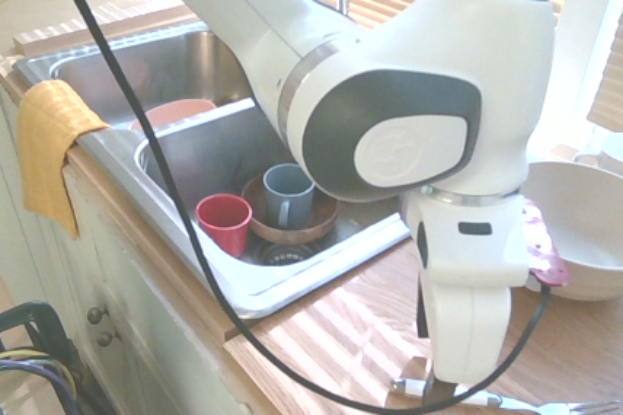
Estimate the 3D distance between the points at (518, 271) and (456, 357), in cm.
7.3
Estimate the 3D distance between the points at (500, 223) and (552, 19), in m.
0.130
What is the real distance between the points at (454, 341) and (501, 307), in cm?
3.7
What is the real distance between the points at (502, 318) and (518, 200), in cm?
8.2
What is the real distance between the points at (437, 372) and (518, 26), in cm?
22.9
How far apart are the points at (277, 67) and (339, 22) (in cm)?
5.4
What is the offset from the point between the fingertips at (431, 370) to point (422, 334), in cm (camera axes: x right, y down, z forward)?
0.0, -2.6, 3.1
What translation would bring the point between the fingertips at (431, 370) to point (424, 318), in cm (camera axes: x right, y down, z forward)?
-0.1, -4.4, 2.0
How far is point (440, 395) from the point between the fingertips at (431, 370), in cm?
6.1
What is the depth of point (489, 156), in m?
0.368
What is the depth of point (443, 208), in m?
0.392
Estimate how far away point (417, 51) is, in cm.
32.6
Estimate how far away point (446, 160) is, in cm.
33.8
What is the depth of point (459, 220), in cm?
38.5
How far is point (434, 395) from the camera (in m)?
0.474
